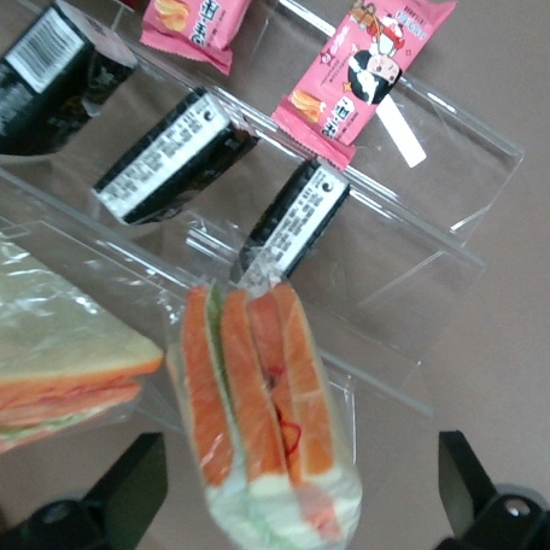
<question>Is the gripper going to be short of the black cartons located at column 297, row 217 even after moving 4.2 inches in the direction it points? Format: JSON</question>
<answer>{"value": false}</answer>
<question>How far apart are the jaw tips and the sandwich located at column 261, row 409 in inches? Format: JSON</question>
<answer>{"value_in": 0.7}</answer>
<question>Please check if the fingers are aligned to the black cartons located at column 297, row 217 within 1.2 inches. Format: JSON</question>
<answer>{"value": false}</answer>
